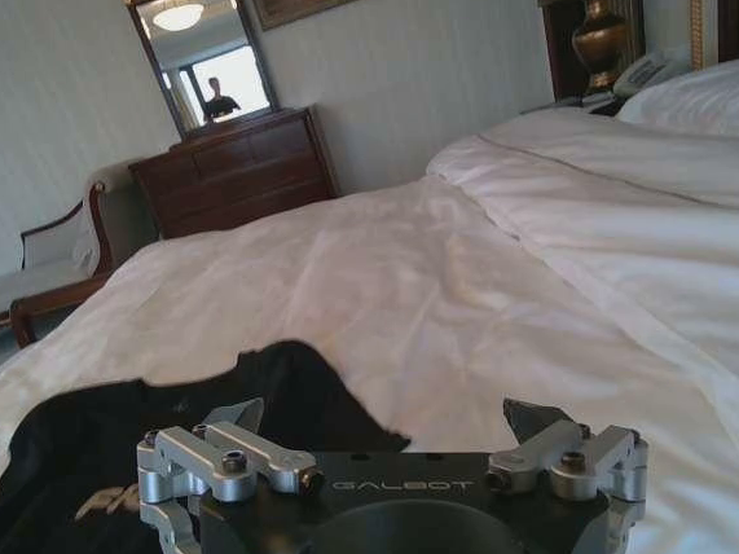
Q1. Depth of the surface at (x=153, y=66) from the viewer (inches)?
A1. 128.3 inches.

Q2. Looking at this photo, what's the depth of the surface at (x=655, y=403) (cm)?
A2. 44.0 centimetres.

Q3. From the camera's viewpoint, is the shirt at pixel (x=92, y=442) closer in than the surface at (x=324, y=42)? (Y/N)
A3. Y.

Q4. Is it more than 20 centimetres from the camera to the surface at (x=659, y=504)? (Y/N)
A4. Y.

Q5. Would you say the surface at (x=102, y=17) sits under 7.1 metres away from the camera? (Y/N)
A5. Y.

